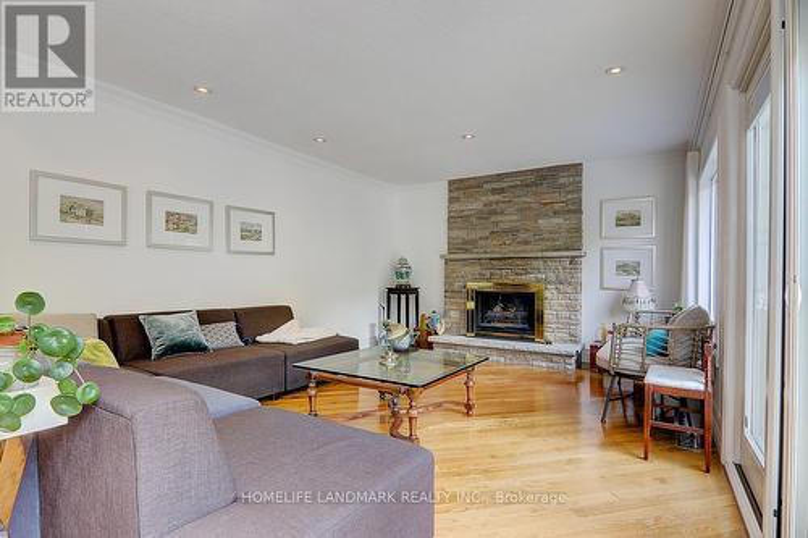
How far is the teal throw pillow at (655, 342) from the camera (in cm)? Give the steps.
Endpoints: (657, 328), (657, 356)
Actual span ≈ 20.2 cm
Span in pixels = 356 - 328 = 28 px
Focal length ≈ 410 px
Distance = focal length · actual span / span in pixels = 410 · 20.2 / 28 = 295.8 cm
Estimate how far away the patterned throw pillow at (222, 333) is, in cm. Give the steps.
Endpoints: (200, 325), (244, 344)
Actual span ≈ 41.4 cm
Span in pixels = √((244 - 200)² + (344 - 325)²) = 48 px
Distance = focal length · actual span / span in pixels = 410 · 41.4 / 48 = 353.6 cm
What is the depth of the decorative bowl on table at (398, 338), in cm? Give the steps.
Endpoints: (383, 337), (413, 337)
Actual span ≈ 24.2 cm
Span in pixels = 413 - 383 = 30 px
Distance = focal length · actual span / span in pixels = 410 · 24.2 / 30 = 330.7 cm
